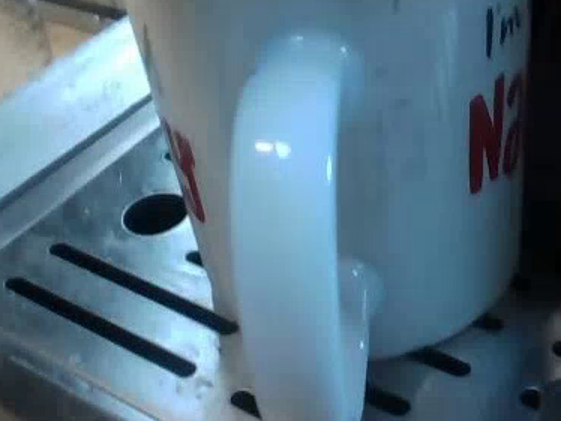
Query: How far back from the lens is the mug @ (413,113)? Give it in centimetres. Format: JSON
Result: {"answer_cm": 16.8}
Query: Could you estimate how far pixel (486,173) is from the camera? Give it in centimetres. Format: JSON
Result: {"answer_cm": 18.7}
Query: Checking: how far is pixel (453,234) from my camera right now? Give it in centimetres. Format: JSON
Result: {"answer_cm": 19.0}
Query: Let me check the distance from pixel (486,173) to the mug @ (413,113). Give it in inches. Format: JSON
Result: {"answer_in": 1.1}
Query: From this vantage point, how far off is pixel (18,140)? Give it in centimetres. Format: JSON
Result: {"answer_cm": 31.1}
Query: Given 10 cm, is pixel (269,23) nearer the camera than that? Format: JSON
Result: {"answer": false}
